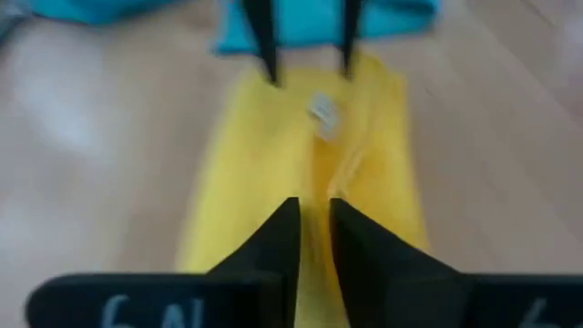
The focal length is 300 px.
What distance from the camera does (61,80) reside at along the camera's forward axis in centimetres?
27.2

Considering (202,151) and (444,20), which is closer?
(202,151)

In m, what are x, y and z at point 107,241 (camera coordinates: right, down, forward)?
(-0.107, 0.044, 0.169)

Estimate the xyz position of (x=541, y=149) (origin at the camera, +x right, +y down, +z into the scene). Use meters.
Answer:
(0.147, -0.009, 0.174)

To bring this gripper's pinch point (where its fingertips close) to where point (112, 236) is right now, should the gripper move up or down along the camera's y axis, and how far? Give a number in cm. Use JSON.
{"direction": "down", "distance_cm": 2.3}

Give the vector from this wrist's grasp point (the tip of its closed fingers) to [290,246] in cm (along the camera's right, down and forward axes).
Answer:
(-1.1, 0.1, -3.9)

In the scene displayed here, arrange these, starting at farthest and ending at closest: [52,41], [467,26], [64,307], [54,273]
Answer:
1. [52,41]
2. [467,26]
3. [54,273]
4. [64,307]

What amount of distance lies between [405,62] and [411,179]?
0.114 m

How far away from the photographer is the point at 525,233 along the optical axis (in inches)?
5.76

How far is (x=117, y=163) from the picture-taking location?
204 millimetres

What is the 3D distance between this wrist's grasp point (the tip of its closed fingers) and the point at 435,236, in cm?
7.7

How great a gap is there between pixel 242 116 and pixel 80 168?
0.389ft

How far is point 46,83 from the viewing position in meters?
0.273

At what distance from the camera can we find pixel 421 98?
0.684ft

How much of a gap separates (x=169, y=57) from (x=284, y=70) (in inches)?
4.59

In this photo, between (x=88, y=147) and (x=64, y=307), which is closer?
(x=64, y=307)

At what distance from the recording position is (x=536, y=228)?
147mm

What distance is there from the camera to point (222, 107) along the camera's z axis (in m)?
0.225

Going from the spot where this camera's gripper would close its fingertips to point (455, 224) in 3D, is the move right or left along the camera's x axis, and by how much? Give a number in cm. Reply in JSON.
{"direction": "right", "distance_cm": 7.4}

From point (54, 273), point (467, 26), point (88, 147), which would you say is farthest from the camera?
point (467, 26)

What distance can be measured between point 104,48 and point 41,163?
0.481ft

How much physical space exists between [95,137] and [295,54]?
17.3 centimetres

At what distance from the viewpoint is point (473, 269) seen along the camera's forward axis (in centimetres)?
13.9

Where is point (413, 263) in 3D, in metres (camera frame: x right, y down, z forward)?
(0.025, 0.021, 0.061)

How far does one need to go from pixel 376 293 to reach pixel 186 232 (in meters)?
0.130

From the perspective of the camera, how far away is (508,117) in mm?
190

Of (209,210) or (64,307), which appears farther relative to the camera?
(209,210)
